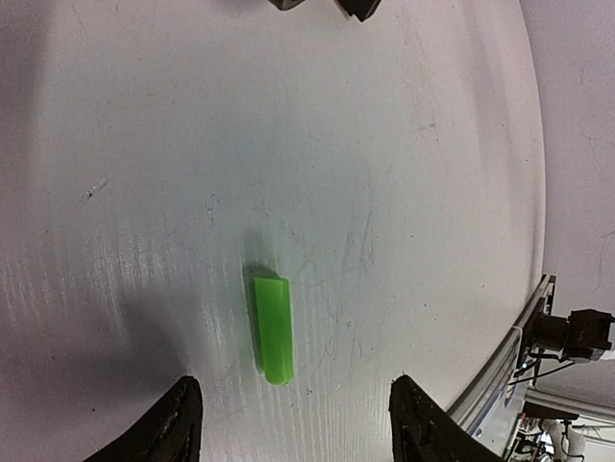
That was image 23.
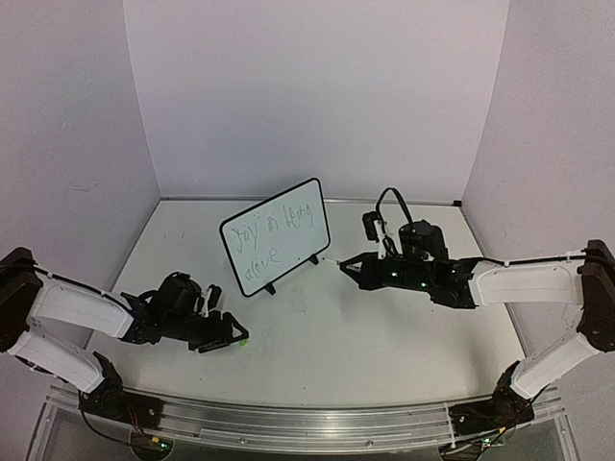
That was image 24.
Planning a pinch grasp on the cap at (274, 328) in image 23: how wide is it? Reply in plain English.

1.2 cm

